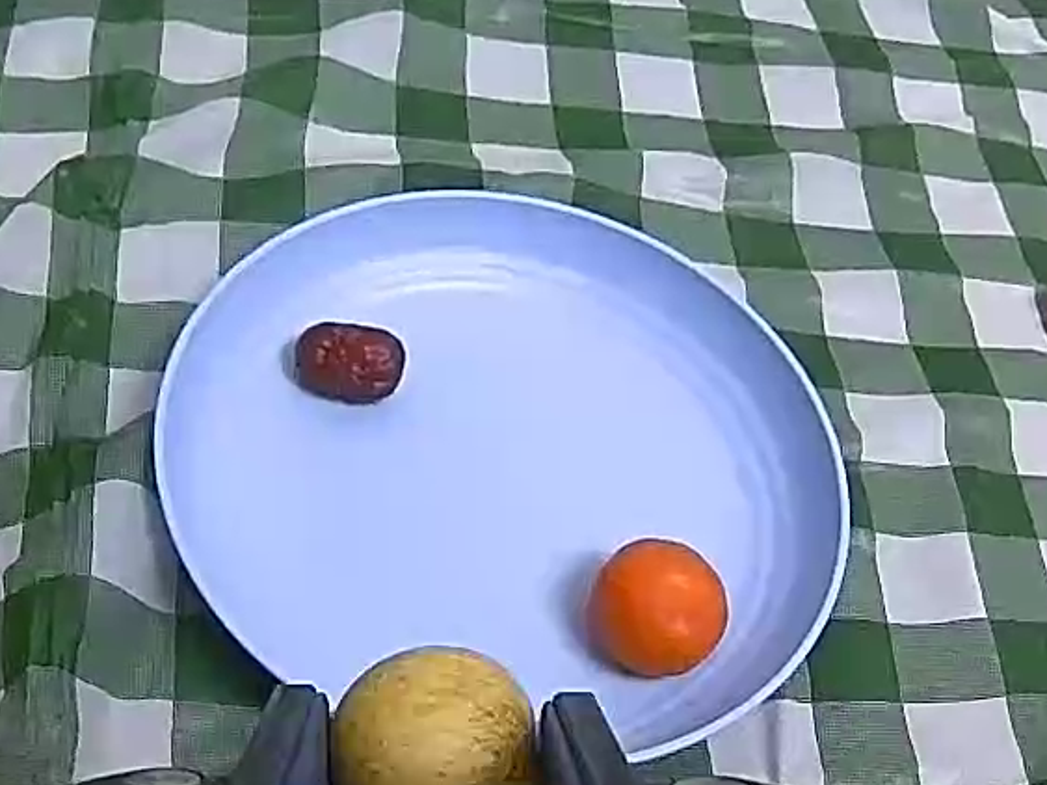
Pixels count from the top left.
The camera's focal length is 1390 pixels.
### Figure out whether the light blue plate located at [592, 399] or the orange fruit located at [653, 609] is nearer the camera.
orange fruit

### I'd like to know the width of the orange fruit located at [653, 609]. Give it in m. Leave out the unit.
0.037

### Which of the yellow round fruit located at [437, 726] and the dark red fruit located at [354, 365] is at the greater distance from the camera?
dark red fruit

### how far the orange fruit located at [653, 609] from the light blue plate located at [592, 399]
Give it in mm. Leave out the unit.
86

